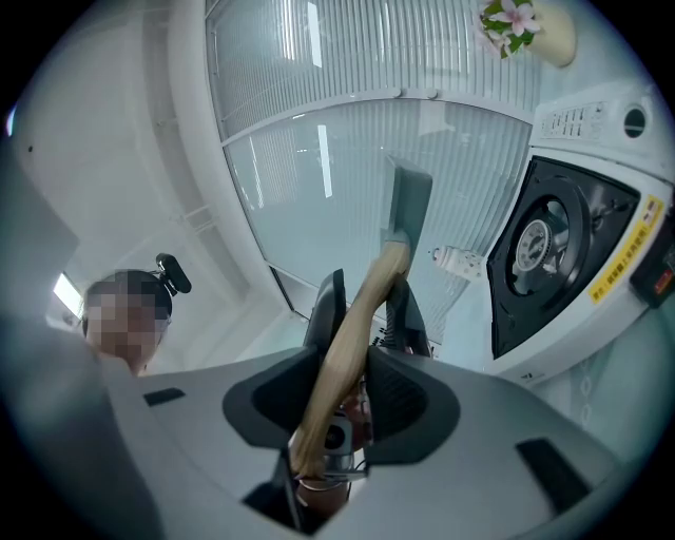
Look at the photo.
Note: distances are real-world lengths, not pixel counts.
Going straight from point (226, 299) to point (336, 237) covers 256 cm.
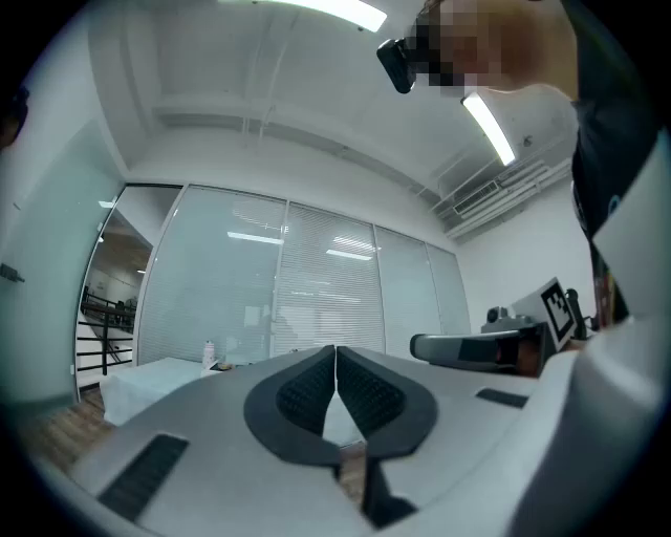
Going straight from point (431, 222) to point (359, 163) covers 178 cm.
